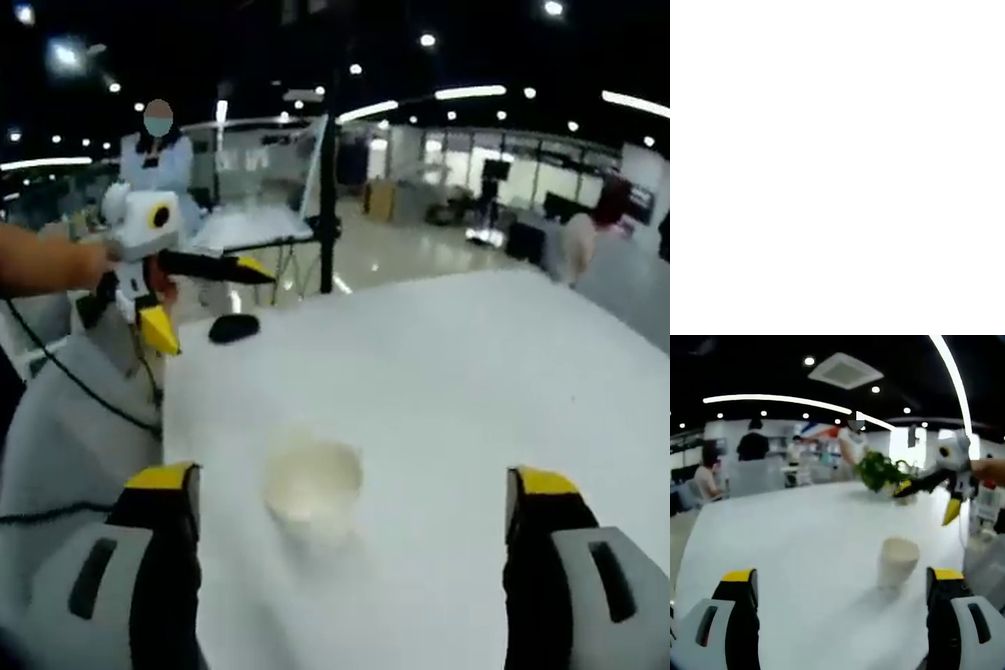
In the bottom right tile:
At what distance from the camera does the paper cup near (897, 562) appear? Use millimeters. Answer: It's about 208 millimeters away.
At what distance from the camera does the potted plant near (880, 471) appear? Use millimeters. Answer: It's about 797 millimeters away.
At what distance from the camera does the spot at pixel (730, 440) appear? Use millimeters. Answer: It's about 3543 millimeters away.
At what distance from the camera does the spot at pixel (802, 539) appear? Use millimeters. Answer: It's about 468 millimeters away.
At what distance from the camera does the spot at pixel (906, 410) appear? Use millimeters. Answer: It's about 3376 millimeters away.
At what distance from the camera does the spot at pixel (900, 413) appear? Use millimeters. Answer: It's about 4227 millimeters away.
